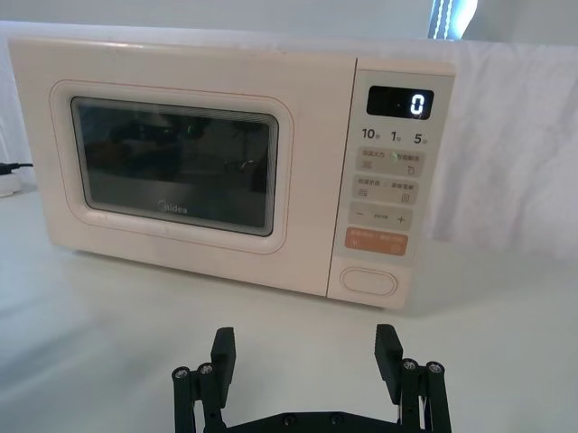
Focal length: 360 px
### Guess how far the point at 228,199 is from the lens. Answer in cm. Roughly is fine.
38 cm

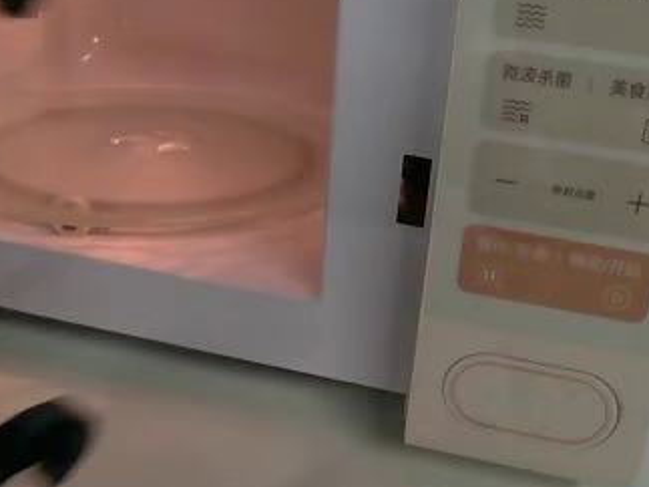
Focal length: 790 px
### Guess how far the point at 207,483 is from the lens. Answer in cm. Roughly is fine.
27 cm

